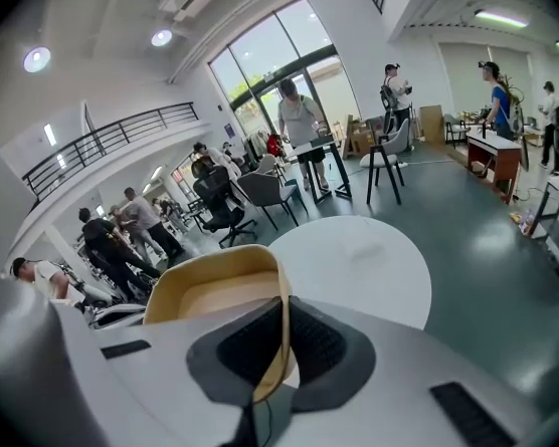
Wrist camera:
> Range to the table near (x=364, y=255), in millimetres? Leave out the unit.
351
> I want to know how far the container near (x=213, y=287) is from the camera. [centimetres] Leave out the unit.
15.8
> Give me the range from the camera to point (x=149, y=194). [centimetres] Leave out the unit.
502.9
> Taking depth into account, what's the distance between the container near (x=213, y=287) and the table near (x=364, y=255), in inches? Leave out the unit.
13.7
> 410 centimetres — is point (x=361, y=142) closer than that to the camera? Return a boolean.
true
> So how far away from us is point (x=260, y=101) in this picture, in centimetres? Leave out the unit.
370.0
